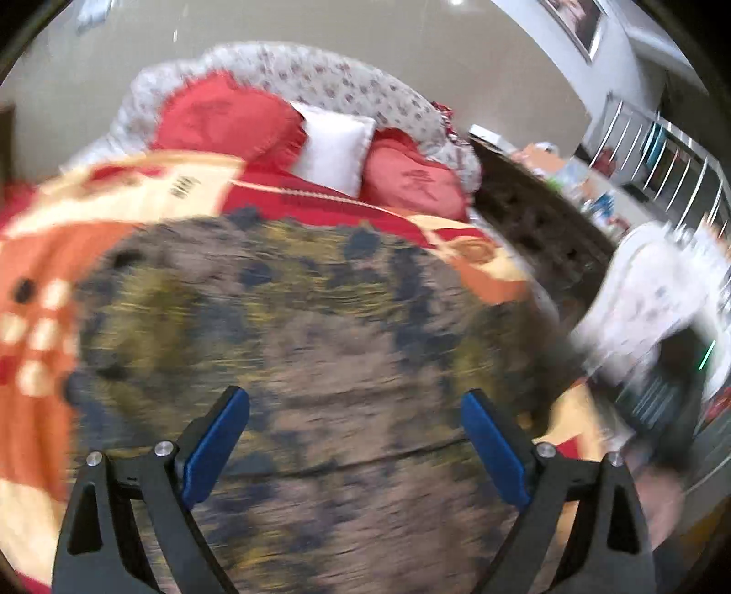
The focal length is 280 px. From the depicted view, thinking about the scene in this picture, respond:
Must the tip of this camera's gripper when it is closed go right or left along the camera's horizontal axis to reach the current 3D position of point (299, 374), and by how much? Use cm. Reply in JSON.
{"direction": "left", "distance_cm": 4.1}

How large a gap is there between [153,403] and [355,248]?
227 mm

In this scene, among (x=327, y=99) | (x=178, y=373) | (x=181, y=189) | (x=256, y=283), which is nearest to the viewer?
(x=178, y=373)

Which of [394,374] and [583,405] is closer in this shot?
[394,374]

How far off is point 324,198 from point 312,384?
27.5cm

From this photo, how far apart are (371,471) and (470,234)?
0.537m

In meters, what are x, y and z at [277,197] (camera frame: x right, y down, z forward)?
(-0.100, -0.148, 0.334)

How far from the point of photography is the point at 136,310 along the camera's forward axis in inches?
6.00

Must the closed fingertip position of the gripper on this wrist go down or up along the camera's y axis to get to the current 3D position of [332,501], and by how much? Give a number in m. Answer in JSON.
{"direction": "down", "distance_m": 0.093}

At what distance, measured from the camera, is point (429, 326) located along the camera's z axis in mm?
272

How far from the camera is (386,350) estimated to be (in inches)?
9.60

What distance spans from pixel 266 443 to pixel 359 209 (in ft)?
1.098

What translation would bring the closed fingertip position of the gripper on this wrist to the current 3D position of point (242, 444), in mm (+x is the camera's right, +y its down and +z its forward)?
(-75, 55, 33)

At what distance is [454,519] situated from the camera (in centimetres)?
16.7

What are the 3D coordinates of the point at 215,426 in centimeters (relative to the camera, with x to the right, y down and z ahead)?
(-4.4, 3.7, 7.7)

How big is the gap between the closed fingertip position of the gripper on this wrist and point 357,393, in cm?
9.2

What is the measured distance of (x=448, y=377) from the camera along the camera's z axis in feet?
0.832

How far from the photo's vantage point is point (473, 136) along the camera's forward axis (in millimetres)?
1135

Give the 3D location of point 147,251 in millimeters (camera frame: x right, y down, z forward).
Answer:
(-169, -50, 181)

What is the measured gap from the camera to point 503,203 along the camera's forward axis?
104.9 cm

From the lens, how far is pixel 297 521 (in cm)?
13.9

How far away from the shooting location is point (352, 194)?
0.739 meters

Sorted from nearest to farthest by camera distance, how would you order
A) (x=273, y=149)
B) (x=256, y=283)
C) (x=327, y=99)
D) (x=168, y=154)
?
(x=256, y=283) → (x=168, y=154) → (x=273, y=149) → (x=327, y=99)

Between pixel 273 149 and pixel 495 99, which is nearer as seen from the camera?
pixel 273 149

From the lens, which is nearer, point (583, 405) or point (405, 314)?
point (405, 314)

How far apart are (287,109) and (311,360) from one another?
585 mm

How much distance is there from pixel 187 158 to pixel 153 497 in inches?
17.59
